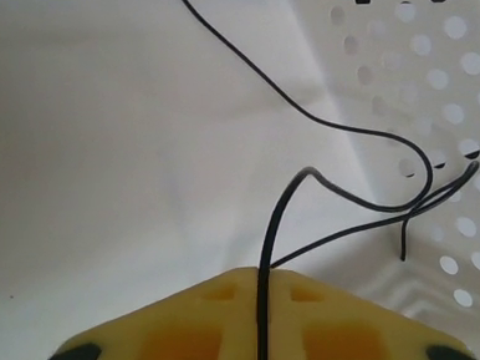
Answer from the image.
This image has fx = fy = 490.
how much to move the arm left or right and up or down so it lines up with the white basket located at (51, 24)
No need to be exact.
left by 3 inches and up by 1 inch
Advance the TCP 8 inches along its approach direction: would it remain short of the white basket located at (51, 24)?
nope
